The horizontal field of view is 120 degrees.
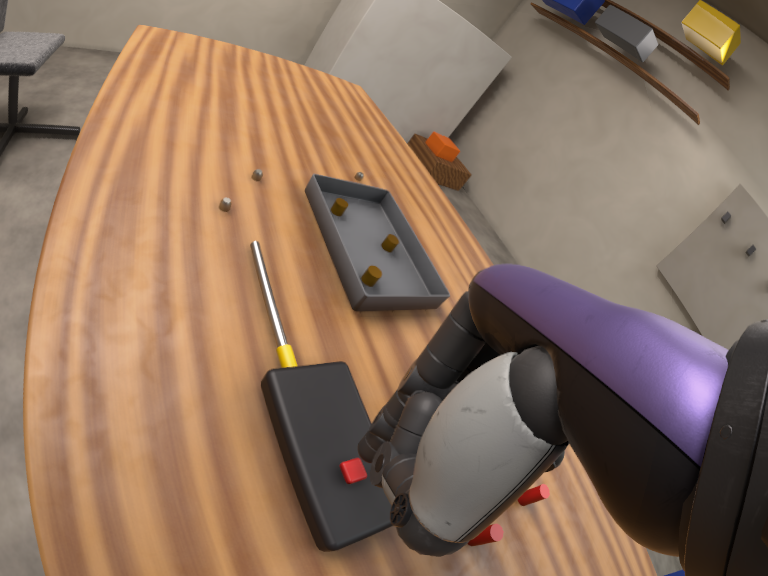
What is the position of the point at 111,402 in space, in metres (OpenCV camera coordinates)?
(-0.224, 0.094, 0.233)

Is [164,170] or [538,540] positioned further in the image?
[164,170]

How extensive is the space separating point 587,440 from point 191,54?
1.022 metres

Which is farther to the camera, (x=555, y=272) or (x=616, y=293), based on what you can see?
(x=555, y=272)

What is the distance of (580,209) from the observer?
8.603ft

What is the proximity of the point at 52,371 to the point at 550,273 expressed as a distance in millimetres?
3121

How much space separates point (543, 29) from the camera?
270.7 cm

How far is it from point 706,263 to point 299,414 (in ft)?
8.901

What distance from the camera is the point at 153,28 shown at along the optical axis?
0.696 meters

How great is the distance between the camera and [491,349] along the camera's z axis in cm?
23.8

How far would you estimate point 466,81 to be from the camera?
2.854 metres

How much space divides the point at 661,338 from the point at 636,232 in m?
2.865

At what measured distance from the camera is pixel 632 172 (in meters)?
2.258

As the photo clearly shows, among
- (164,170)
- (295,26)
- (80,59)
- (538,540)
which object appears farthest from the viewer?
(295,26)

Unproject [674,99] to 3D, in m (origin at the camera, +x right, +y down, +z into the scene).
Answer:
(2.051, -1.331, 1.766)

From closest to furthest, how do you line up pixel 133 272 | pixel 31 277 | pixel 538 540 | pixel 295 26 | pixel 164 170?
pixel 133 272 < pixel 538 540 < pixel 164 170 < pixel 31 277 < pixel 295 26

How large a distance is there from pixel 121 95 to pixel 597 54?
342.1 centimetres

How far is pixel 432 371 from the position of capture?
0.741 ft

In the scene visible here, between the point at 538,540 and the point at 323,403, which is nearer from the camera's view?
the point at 323,403

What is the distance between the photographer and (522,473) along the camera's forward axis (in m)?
0.114

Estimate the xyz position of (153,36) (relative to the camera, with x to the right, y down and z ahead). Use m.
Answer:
(-0.603, -0.658, 0.664)

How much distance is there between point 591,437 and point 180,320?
1.138 ft

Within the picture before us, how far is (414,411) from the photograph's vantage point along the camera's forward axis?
0.207 metres
